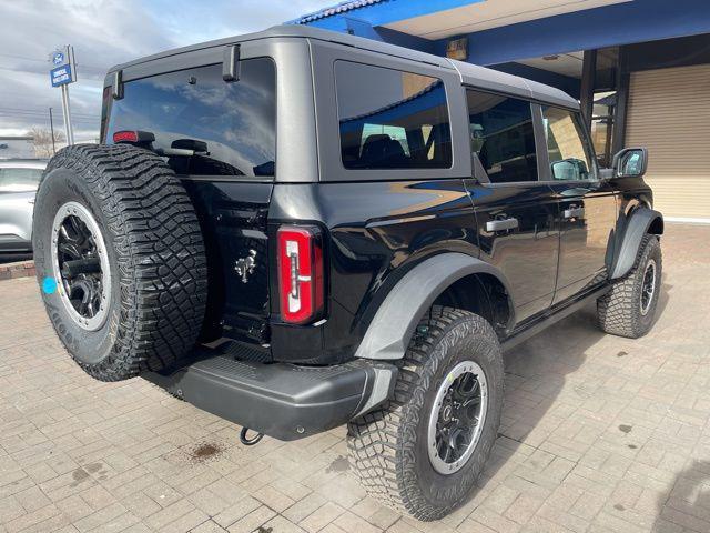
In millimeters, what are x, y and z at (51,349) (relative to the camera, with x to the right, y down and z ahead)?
(-2670, 727, 4648)

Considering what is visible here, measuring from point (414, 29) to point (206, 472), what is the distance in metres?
8.89

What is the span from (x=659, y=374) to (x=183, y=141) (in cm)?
369

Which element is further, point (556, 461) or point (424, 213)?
point (556, 461)

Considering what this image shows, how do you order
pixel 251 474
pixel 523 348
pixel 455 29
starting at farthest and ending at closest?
pixel 455 29 → pixel 523 348 → pixel 251 474

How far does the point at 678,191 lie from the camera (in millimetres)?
11719

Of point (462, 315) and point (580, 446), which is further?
point (580, 446)

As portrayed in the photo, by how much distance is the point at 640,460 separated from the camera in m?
2.85

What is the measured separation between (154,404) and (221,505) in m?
1.28

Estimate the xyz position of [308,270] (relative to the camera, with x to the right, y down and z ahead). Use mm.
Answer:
(-165, 14, 1888)

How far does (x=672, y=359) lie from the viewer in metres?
4.24

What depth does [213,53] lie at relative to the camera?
7.32ft

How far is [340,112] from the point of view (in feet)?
6.82

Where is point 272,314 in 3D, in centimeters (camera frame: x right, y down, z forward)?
(-32, 18, 202)

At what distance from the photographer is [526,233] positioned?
3.04 meters

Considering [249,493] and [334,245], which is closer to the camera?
[334,245]

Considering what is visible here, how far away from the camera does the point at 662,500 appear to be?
8.25ft

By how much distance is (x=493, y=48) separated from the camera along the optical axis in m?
9.84

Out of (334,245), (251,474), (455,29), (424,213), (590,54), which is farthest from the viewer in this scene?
(590,54)

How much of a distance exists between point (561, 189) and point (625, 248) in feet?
4.28

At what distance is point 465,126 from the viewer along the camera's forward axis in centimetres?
271

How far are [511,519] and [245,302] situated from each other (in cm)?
156

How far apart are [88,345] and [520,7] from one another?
8.51m
